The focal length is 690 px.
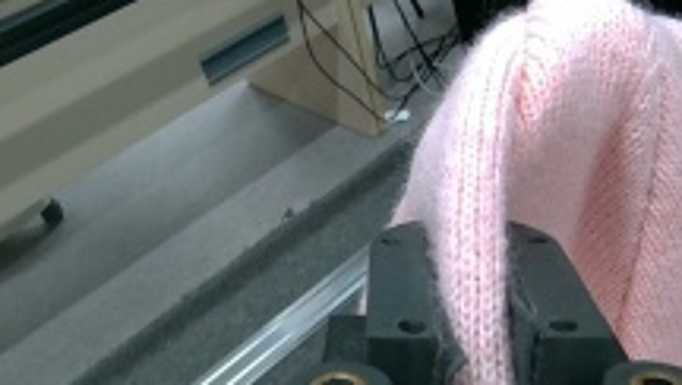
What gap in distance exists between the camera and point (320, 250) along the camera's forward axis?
56.89 inches

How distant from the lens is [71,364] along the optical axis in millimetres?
1355

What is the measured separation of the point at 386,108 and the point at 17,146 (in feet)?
2.995

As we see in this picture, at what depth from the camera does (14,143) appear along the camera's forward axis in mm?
1193

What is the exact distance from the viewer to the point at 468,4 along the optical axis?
1454 mm

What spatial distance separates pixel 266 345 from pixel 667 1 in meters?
0.990

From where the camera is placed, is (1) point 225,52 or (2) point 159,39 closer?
(2) point 159,39

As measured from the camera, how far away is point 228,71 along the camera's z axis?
1.411 m

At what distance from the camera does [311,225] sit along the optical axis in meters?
1.513

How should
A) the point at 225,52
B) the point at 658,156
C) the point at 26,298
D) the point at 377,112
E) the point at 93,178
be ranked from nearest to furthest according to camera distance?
the point at 658,156 → the point at 225,52 → the point at 26,298 → the point at 377,112 → the point at 93,178

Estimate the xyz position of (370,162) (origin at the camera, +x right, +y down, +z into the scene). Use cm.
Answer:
(7.5, -6.9, 164.9)

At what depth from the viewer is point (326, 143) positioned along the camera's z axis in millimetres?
1754

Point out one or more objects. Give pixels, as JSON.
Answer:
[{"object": "pale desk", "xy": [36, 61]}, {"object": "pink beanie", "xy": [680, 206]}]

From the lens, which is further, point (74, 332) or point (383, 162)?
point (383, 162)

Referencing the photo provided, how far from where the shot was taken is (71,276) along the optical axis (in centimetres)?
156.8

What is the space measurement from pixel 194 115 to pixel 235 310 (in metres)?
0.819

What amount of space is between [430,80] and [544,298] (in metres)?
1.827

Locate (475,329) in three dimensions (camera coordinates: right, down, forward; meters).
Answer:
(0.018, 0.018, 0.088)
